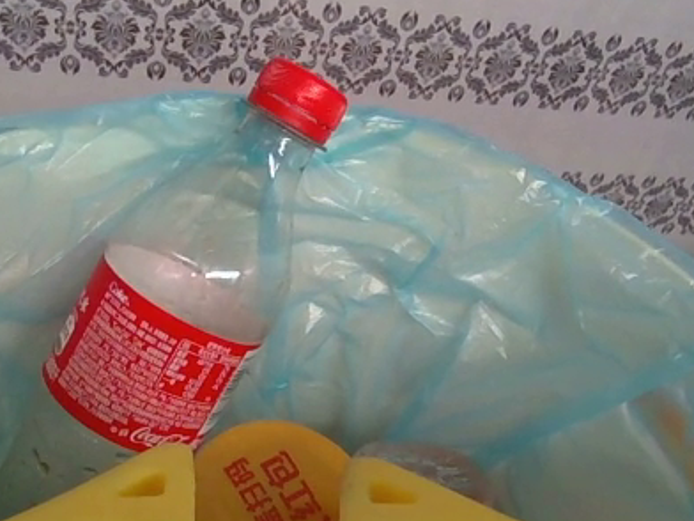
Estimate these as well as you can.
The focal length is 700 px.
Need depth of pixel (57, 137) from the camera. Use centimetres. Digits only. 19.9
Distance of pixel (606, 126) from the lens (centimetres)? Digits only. 63.8
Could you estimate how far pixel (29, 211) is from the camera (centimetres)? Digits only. 20.1
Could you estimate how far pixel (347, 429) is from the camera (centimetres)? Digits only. 31.0
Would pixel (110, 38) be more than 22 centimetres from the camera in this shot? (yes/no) Yes
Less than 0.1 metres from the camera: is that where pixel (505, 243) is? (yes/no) No
